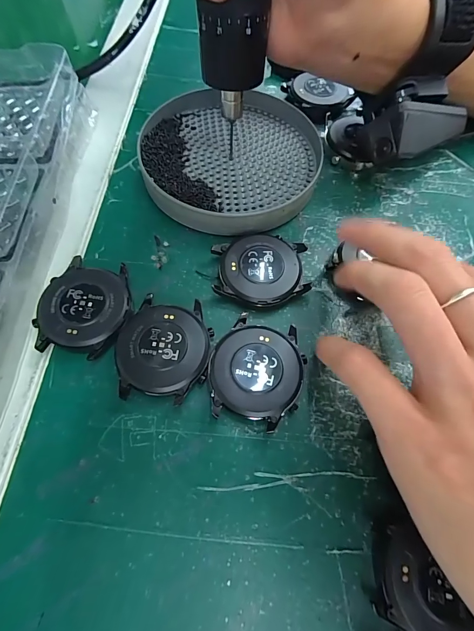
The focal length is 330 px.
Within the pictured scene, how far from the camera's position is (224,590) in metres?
0.126

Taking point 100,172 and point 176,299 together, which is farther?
point 100,172

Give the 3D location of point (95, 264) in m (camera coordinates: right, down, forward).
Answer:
(-0.080, -0.029, 0.187)

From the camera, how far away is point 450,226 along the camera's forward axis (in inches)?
8.12

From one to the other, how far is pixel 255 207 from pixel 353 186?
7.3cm

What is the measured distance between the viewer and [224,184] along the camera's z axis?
20.6 centimetres

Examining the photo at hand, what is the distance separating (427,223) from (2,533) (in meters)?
0.270

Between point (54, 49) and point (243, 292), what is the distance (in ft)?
0.666

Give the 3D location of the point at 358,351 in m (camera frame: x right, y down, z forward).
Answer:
(0.047, 0.014, 0.126)

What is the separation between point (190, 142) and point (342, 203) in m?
0.109

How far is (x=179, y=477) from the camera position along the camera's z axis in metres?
0.143

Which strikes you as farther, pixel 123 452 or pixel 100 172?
pixel 100 172

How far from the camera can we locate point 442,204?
0.217m

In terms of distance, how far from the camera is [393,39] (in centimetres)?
16.6

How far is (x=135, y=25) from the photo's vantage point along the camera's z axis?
228mm

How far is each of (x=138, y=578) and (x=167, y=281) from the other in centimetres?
13.3

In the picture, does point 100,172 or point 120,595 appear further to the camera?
point 100,172

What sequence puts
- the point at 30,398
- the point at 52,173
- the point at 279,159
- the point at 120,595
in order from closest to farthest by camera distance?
the point at 120,595, the point at 30,398, the point at 52,173, the point at 279,159

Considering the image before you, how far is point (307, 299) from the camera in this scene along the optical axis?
184 millimetres

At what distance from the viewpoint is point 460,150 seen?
239 mm

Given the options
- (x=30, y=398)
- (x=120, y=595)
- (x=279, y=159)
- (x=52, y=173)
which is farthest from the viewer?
(x=279, y=159)

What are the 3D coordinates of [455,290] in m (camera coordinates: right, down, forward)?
(0.075, -0.009, 0.113)

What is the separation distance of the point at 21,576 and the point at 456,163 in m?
0.334
